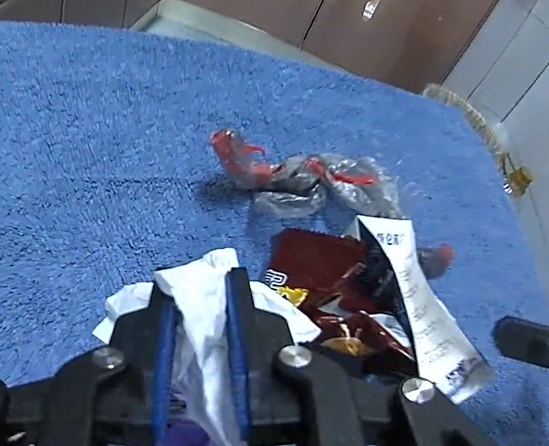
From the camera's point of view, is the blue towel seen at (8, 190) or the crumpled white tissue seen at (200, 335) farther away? Farther: the blue towel
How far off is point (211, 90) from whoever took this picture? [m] I'd estimate 0.311 m.
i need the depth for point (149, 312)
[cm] About 9.7 cm from the camera.
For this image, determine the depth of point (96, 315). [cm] Looks like 18.9 cm.
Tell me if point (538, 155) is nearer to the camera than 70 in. Yes
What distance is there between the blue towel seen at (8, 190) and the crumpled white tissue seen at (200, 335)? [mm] My estimate is 171 mm.
